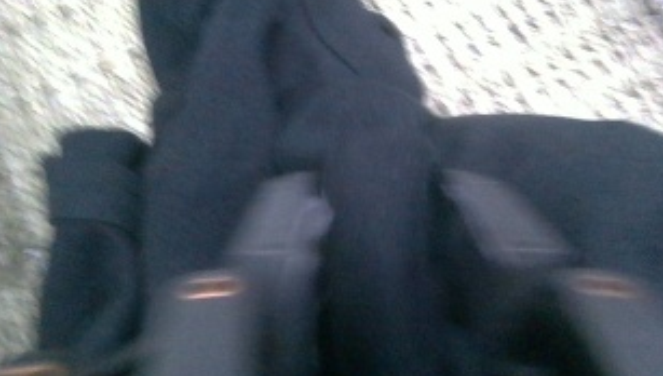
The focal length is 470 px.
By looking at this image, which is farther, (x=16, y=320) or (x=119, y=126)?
(x=119, y=126)

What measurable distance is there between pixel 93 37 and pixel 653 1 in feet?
0.708

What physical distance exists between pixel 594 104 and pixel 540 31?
35 millimetres

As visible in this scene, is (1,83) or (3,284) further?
(1,83)

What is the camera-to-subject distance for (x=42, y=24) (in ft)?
0.554

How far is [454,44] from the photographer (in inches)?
6.94

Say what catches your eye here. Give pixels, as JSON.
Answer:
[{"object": "black garment", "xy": [353, 117]}]

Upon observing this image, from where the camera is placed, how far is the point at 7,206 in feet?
0.483

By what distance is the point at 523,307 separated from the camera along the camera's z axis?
0.069 meters

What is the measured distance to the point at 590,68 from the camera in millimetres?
177

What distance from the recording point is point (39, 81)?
16.4 centimetres

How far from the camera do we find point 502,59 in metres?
0.176

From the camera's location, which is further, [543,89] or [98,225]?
[543,89]

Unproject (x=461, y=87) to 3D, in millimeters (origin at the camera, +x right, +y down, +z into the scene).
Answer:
(48, -37, 172)

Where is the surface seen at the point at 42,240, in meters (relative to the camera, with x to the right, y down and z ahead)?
(-0.093, 0.017, 0.151)

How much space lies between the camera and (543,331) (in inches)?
2.59
